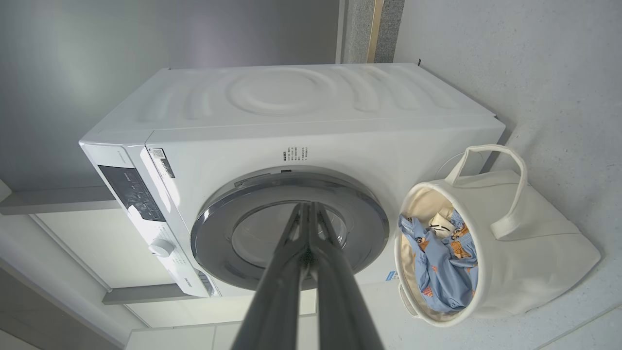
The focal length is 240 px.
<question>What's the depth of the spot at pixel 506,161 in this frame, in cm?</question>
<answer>50.0cm</answer>
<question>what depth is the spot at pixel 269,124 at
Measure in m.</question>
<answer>0.464m</answer>
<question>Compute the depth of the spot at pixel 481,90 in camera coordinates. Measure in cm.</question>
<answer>56.3cm</answer>
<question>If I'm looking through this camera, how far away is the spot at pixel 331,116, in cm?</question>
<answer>49.3cm</answer>
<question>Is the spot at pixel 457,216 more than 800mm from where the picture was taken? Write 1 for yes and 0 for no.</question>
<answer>0</answer>
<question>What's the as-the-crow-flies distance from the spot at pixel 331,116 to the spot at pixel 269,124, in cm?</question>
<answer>12.8cm</answer>
